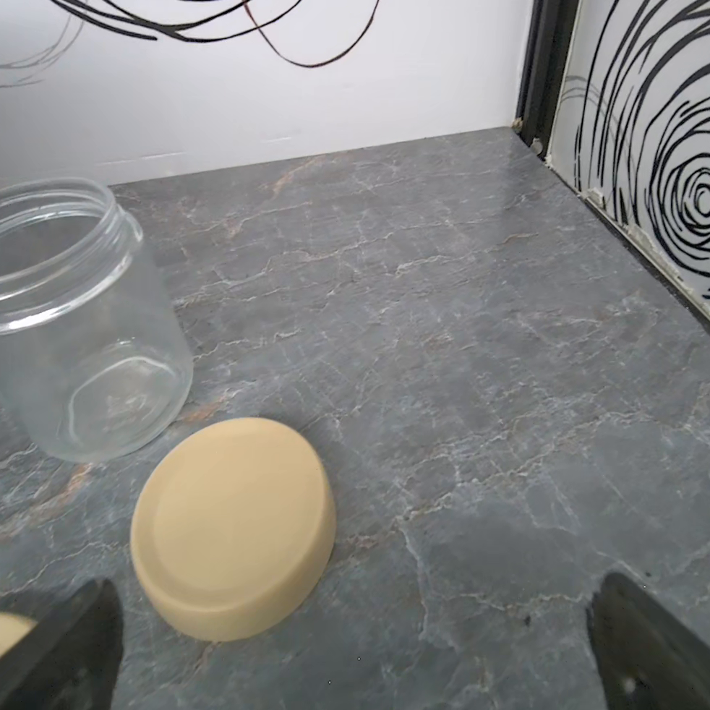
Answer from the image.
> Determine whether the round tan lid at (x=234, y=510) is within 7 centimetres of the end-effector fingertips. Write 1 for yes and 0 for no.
0
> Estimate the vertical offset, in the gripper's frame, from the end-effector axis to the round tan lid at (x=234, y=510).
down by 6.6 centimetres
